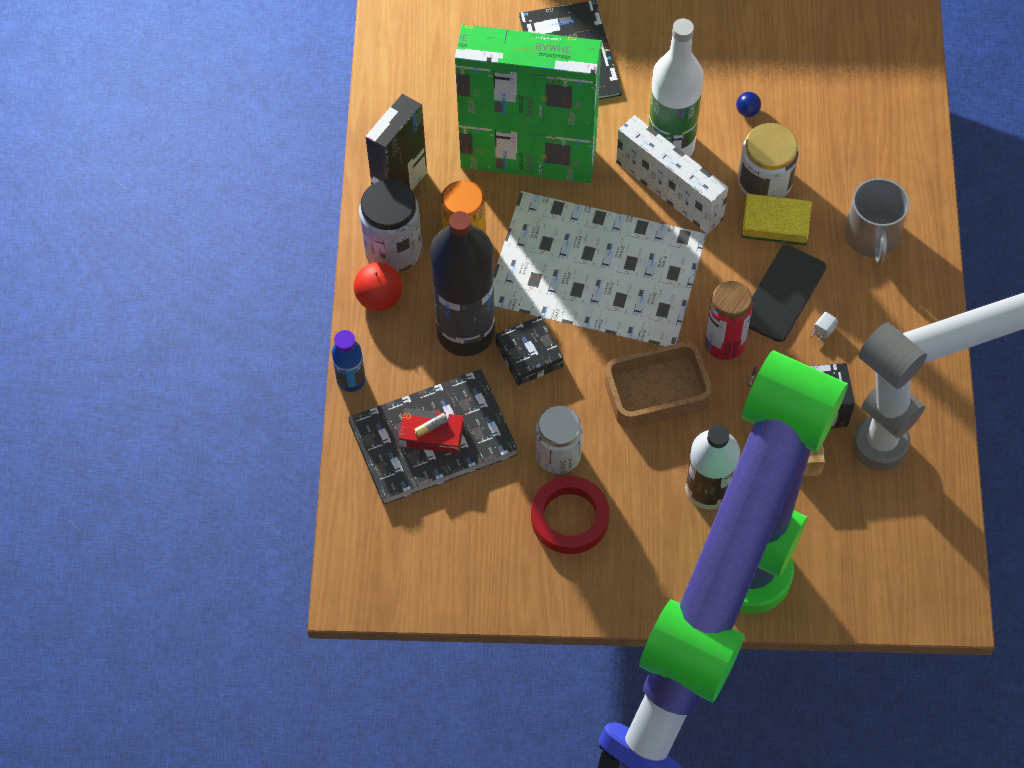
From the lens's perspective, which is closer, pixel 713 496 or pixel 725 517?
pixel 725 517

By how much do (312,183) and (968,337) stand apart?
1692 millimetres

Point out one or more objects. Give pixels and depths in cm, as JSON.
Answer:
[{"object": "jar", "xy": [558, 439], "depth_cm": 293.0}, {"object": "bottle", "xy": [711, 467], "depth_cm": 287.7}]

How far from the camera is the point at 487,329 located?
10.065ft

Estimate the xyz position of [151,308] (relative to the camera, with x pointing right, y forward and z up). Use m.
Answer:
(-0.685, 3.945, 0.143)

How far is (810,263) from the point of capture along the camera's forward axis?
3170 millimetres

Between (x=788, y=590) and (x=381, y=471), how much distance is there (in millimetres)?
605

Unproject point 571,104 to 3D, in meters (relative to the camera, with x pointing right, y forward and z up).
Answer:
(0.088, 3.071, 0.413)

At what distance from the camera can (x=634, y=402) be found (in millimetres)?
3067

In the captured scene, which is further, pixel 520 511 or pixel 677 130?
pixel 677 130

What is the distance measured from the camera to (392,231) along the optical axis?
10.083ft

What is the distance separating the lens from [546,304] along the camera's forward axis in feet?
10.33

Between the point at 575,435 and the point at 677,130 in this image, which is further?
the point at 677,130

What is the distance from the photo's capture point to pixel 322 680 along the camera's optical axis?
3597 mm

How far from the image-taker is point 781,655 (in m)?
3.61

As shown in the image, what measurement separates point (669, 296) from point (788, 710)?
0.84m

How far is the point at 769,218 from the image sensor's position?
318.4cm

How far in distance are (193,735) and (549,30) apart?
133.5cm
